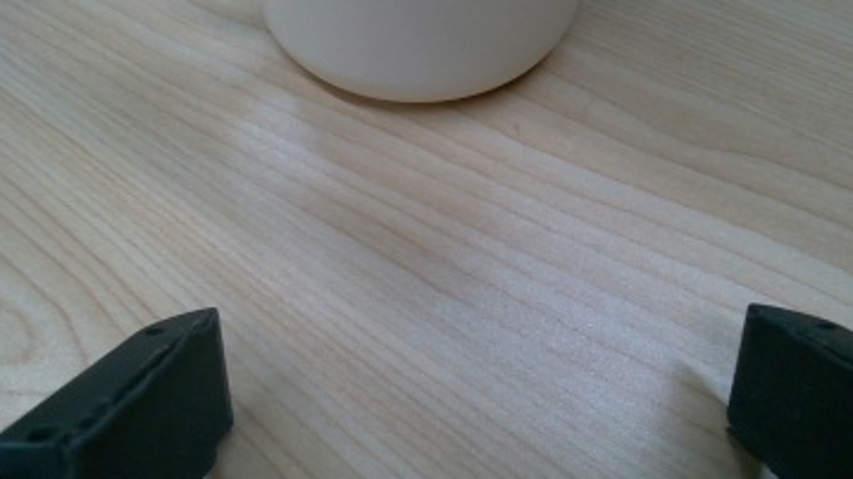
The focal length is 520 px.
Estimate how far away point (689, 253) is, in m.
0.111
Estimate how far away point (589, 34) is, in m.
0.143
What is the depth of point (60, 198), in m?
0.117
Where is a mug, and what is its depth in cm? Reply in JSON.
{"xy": [401, 51], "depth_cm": 11.3}
